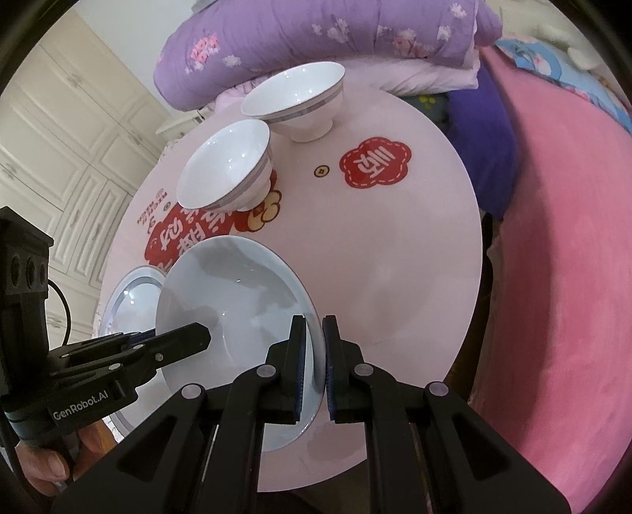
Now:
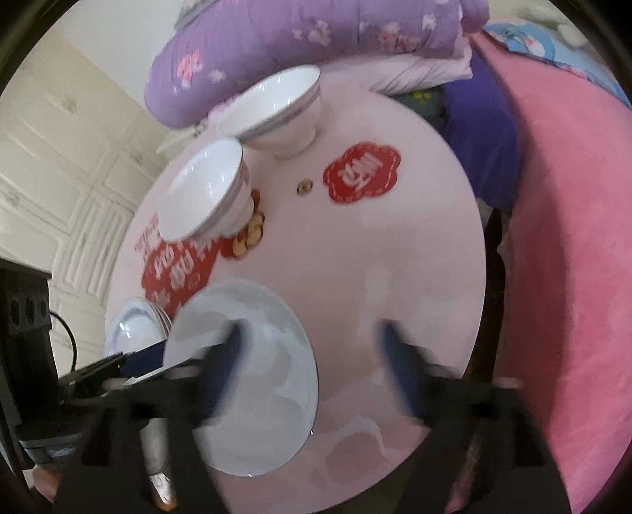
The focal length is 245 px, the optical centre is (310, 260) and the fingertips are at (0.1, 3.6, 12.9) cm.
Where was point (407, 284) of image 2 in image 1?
[412, 264]
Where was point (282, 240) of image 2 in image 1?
[298, 217]
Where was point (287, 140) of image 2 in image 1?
[306, 127]
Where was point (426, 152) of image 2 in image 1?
[434, 152]
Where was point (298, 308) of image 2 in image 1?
[307, 282]
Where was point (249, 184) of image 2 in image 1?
[272, 162]
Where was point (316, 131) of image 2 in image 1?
[333, 122]
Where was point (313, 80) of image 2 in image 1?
[339, 74]
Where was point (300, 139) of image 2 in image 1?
[318, 128]
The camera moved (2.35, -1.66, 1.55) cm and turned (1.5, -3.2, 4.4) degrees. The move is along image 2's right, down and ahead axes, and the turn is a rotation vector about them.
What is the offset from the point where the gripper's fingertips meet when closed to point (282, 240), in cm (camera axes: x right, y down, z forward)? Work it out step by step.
Match in image 1: (298, 217)
Lens distortion: small
Corrected for the turn = (298, 217) rotated by (-1.5, 3.2, -4.4) degrees = (309, 224)
Shift in x = 309 − 282 = 27 px
Pixels from centre = 309 − 310 = -1 px
Depth = (focal length × move right − pixels from centre × move ahead) / shift = (245 × 2.35 − (-1) × 1.55) / 27 = (575.75 − (-1.55)) / 27 = 577.3 / 27 = 21.4 cm
Right of the camera = (x − centre x) × depth / focal length = (282 − 310) × 21.4 / 245 = -2.4 cm
Down from the camera = (y − centre y) × depth / focal length = (240 − 260) × 21.4 / 245 = -1.7 cm
Offset = (right, down, depth) − fingertips = (-2.4, -1.7, 21.4) − (0.1, 3.6, 12.9) = (-2.5, -5.3, 8.5) cm
Is that point where the fingertips would close? no
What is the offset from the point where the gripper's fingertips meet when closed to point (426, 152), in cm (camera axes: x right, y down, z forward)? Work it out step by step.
Match in image 1: (434, 152)
Lens distortion: too large to triangulate
Depth ≈ 18.1 cm
Right of the camera ≈ 10.1 cm
Down from the camera ≈ -9.4 cm
Offset = (right, down, depth) − fingertips = (10.1, -9.4, 18.1) − (0.1, 3.6, 12.9) = (10.0, -13.0, 5.2) cm
Is that point where the fingertips would close? no
